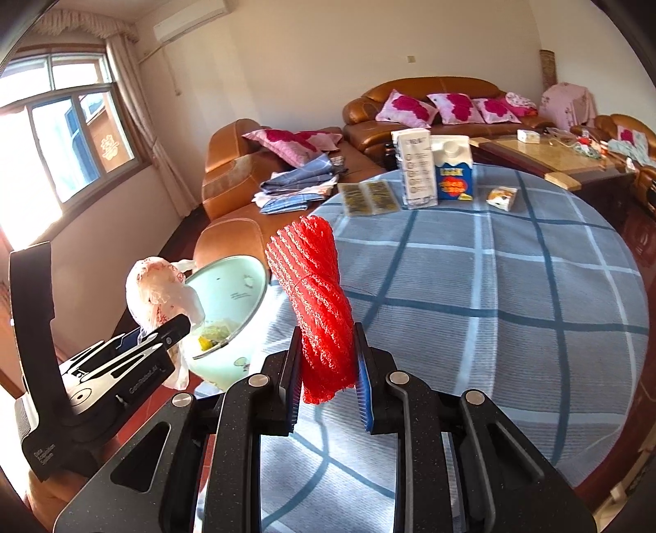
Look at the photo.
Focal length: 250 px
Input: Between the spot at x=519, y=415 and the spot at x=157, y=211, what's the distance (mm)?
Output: That's roughly 2695 millimeters.
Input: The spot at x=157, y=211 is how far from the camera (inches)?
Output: Looks like 80.2 inches.
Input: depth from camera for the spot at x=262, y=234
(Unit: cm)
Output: Estimated at 100.7 centimeters.
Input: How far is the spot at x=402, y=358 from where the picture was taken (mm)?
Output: 204 millimeters or so.
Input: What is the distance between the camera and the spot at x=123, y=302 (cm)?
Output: Close to 139.8 centimeters.
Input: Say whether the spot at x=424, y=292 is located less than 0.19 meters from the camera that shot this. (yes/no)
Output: No
